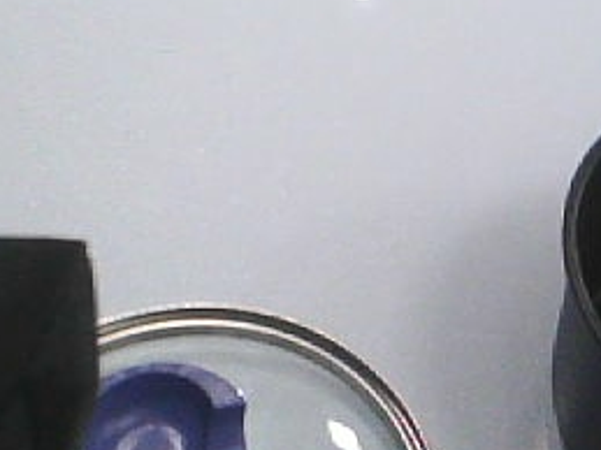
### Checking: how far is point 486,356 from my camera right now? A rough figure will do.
42 centimetres, roughly.

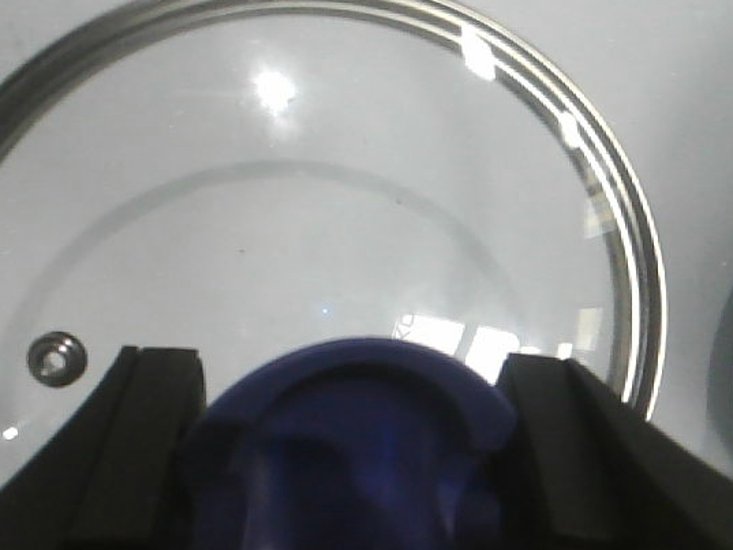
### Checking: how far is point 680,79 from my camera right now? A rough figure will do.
22 centimetres, roughly.

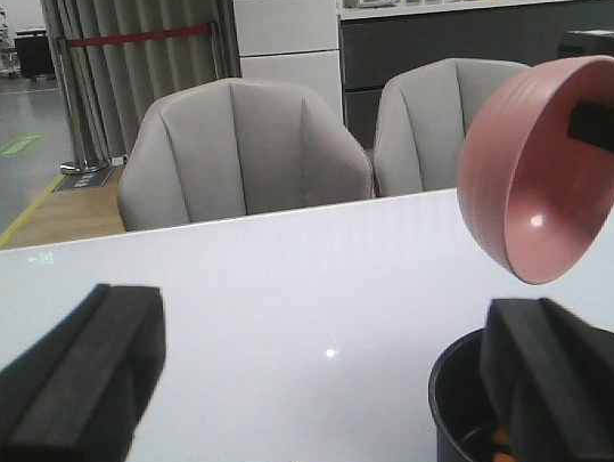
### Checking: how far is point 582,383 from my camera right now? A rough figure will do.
9 centimetres, roughly.

